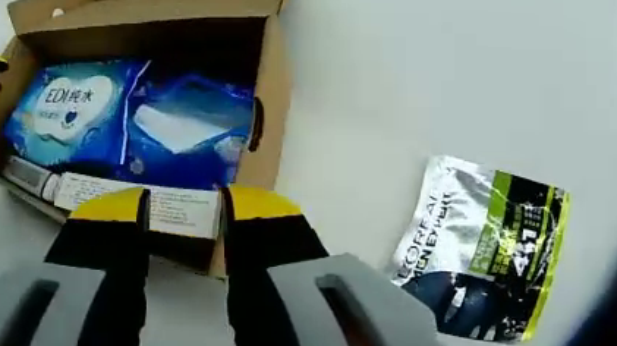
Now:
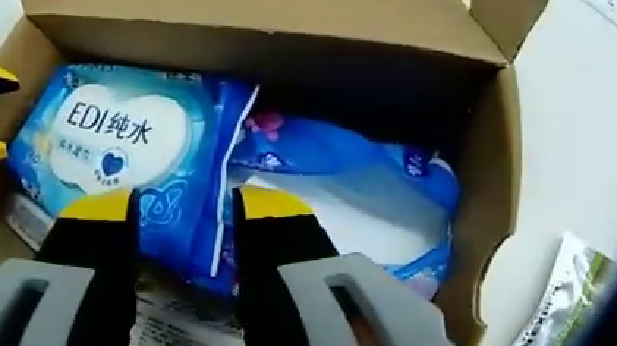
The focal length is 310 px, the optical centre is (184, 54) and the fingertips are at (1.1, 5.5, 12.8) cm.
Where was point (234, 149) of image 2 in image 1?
[132, 93]
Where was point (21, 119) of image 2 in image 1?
[13, 106]
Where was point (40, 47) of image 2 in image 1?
[25, 58]
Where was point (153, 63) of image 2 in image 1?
[95, 57]
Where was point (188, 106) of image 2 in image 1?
[114, 78]
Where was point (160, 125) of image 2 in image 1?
[98, 91]
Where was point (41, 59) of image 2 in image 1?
[26, 66]
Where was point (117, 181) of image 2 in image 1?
[73, 124]
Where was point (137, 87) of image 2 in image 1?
[86, 73]
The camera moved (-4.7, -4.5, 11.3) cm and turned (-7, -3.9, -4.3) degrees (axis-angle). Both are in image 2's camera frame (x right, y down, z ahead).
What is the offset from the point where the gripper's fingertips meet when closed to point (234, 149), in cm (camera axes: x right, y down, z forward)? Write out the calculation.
In image 1: (132, 93)
Lens distortion: small
With the camera's turn undone = (132, 93) rotated by (7, 3.9, 4.3) degrees = (152, 52)
Shift in y = 52 - 149 = -97 px
Pixels from centre = 52 - 54 = -2 px
Depth = (focal length * move down - pixels from centre * move ahead) / shift = (310 * (-4.5) - (-2) * 11.3) / (-97) = (-1395 - (-22.6)) / (-97) = -1372.4 / (-97) = 14.1 cm
Right of the camera ~ 2.4 cm
Down from the camera ~ 4.5 cm
Offset = (right, down, depth) - fingertips = (2.4, 4.5, 14.1) - (1.1, 5.5, 12.8) = (1.3, -1.0, 1.3) cm
Is that point where the fingertips would close? maybe
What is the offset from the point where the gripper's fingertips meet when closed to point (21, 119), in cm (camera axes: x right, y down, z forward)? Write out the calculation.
In image 1: (13, 106)
Lens distortion: large, but it has little effect on this depth
With the camera's turn undone = (13, 106) rotated by (7, 3.9, 4.3) degrees = (39, 55)
Shift in y = 55 - 119 = -64 px
Pixels from centre = 55 - 54 = 1 px
Depth = (focal length * move down - pixels from centre * move ahead) / shift = (310 * (-4.5) - 1 * 11.3) / (-64) = (-1395 - 11.3) / (-64) = -1406.3 / (-64) = 22.0 cm
Right of the camera ~ -13.1 cm
Down from the camera ~ 5.2 cm
Offset = (right, down, depth) - fingertips = (-13.1, 5.2, 22.0) - (1.1, 5.5, 12.8) = (-14.2, -0.3, 9.2) cm
Is that point where the fingertips would close? no
